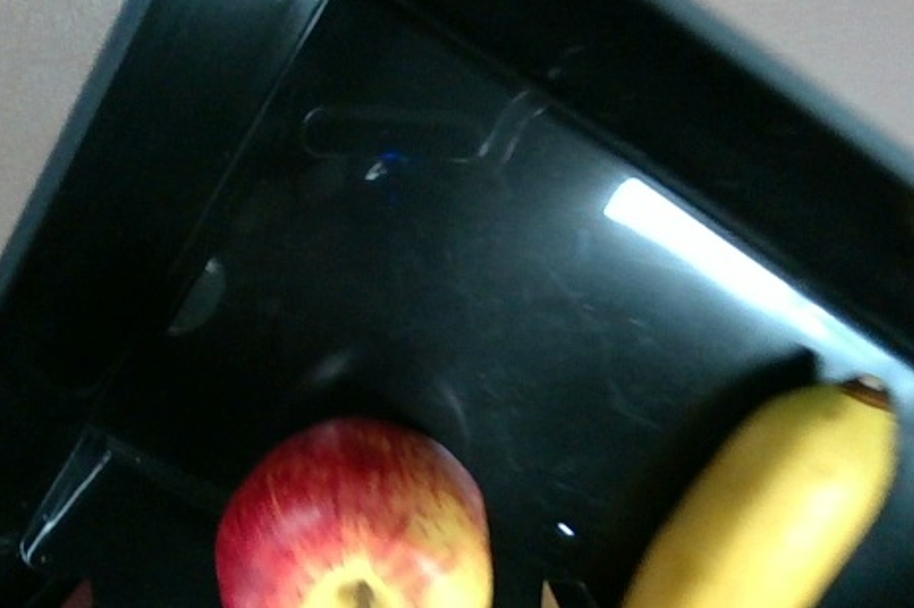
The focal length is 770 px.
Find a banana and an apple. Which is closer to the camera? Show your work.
Banana: at (786, 500), depth ≈ 20.5 cm
Apple: at (352, 545), depth ≈ 17.8 cm
Depths: 17.8 < 20.5
Closer: apple
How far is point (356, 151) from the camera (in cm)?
22.1
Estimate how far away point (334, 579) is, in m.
0.181
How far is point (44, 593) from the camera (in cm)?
14.0
